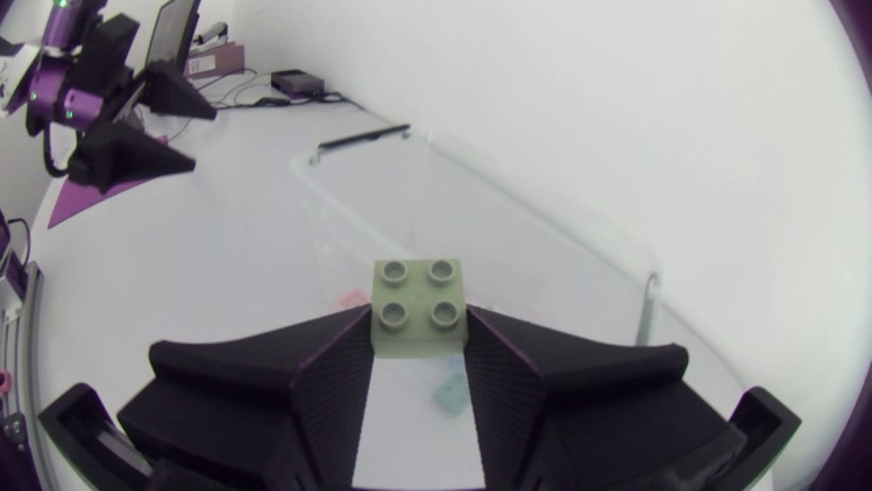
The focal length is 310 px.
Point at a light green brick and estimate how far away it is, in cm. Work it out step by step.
Pixel: (418, 302)
Endpoints: (417, 261), (420, 356)
Size in the image = sqrt((420 - 417)**2 + (356 - 261)**2) = 95 px
Actual size ~ 3.3 cm
Depth = focal length * actual size / size in the image = 310 * 3.3 / 95 = 10.8 cm
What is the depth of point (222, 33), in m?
0.908
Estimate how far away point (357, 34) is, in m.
0.771
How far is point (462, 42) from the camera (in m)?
0.559
